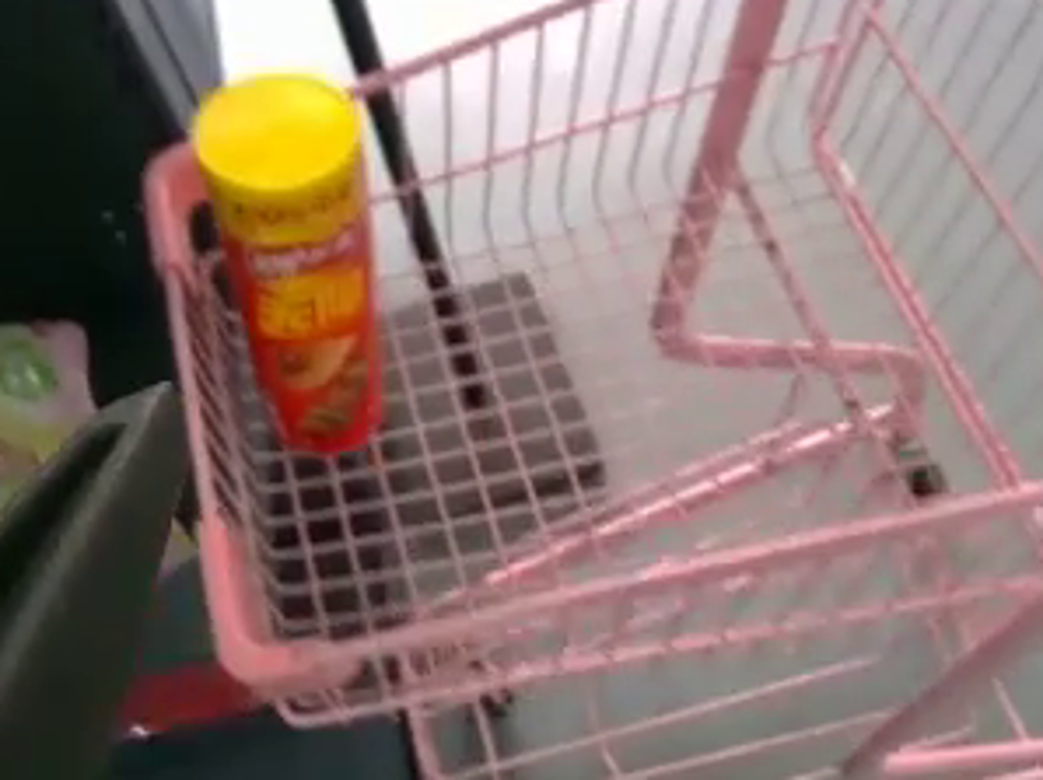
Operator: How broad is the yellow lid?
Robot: 66 mm
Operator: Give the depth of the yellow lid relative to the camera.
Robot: 464 mm
